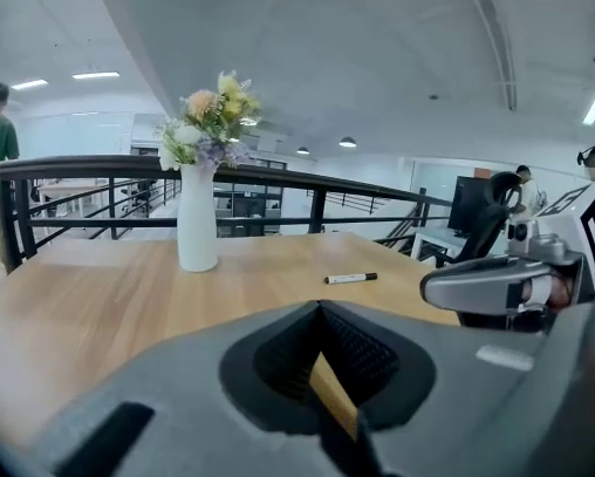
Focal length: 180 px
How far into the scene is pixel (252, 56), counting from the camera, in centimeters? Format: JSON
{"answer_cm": 205.9}
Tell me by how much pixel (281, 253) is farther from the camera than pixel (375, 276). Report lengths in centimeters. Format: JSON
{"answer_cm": 11.5}
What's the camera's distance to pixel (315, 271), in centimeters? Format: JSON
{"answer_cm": 46.6}
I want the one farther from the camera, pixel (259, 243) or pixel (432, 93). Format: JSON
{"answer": "pixel (432, 93)"}
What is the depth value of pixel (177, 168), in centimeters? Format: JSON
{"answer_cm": 32.3}
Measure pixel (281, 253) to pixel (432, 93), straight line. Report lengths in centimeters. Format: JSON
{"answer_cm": 392.5}
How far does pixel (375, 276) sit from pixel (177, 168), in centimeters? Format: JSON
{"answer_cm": 52.9}
